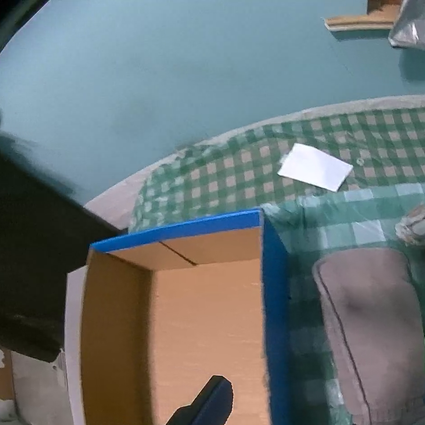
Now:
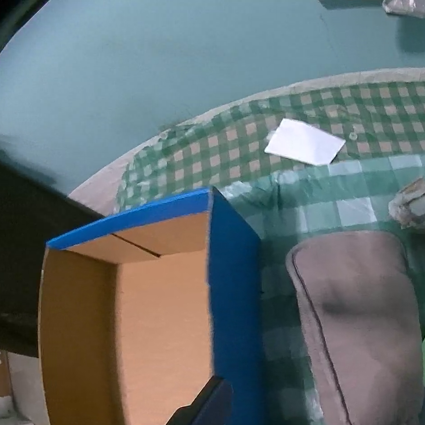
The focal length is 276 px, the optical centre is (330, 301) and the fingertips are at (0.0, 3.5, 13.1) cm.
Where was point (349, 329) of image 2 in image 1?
[365, 327]
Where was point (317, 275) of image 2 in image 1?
[338, 283]
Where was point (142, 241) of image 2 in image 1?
[185, 250]
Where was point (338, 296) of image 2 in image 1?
[355, 300]
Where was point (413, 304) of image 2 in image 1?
[417, 308]
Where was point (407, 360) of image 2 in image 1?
[412, 352]
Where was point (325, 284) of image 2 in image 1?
[344, 291]
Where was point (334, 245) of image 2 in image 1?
[351, 260]
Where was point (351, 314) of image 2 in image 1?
[367, 315]
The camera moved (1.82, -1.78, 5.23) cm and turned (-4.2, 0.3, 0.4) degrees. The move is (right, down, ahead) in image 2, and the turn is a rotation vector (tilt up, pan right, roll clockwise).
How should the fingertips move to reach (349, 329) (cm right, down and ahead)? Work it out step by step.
Match in image 1: (365, 327)
Lens distortion: small
With the camera's turn undone = (365, 327) rotated by (4.2, -0.3, -0.4) degrees = (363, 306)
Shift in y = 306 - 329 = -23 px
Pixels from centre = 306 - 301 = 5 px
Depth = (focal length * move down - pixels from centre * move ahead) / shift = (276 * (-1.78) - 5 * 5.23) / (-23) = (-491.28 - 26.15) / (-23) = -517.43 / (-23) = 22.5 cm
Right of the camera = (x - centre x) * depth / focal length = (349 - 330) * 22.5 / 276 = 1.5 cm
Down from the camera = (y - centre y) * depth / focal length = (329 - 301) * 22.5 / 276 = 2.3 cm
From the fingertips = (right, down, depth) - fingertips = (1.5, 2.3, 22.5) - (0.0, 3.5, 13.1) = (1.5, -1.2, 9.4) cm
Between the fingers? no
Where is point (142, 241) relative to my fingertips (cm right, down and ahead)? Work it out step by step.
Match in image 1: (185, 250)
Lens distortion: too large to triangulate
Depth ≈ 22.5 cm
Right of the camera ≈ -18.7 cm
Down from the camera ≈ -6.0 cm
From the fingertips = (right, down, depth) - fingertips = (-18.7, -6.0, 22.5) - (0.0, 3.5, 13.1) = (-18.7, -9.5, 9.4) cm
Between the fingers? no
